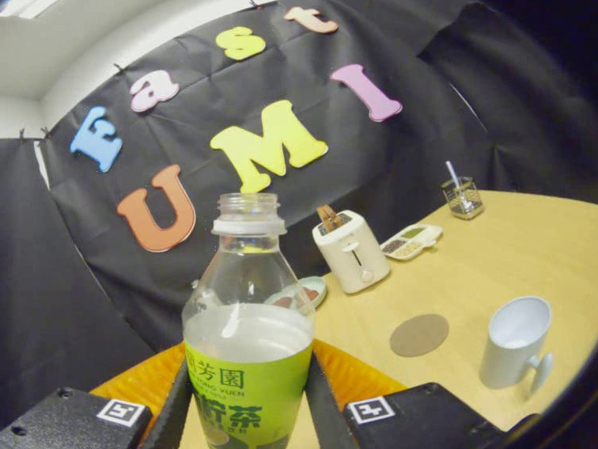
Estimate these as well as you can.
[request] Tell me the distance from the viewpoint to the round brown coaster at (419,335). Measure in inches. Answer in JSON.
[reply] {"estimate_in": 13.2}
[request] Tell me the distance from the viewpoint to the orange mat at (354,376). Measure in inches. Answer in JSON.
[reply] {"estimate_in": 3.7}
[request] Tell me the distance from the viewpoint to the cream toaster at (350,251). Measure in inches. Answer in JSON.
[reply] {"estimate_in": 21.1}
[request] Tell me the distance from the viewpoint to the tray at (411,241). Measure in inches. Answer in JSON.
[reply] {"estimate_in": 25.9}
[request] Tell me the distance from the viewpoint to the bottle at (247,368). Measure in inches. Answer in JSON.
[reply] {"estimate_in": 3.4}
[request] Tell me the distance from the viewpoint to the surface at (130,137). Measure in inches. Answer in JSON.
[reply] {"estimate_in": 32.0}
